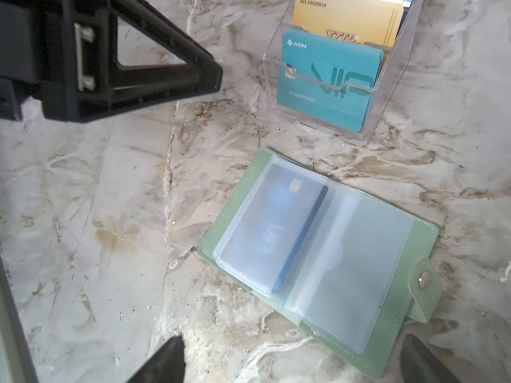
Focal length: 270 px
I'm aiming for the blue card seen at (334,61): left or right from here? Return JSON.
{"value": "right"}

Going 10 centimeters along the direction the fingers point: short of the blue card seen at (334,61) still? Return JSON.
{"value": true}

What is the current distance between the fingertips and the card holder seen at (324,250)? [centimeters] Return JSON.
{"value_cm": 11}

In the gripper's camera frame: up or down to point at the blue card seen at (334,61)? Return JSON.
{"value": "up"}

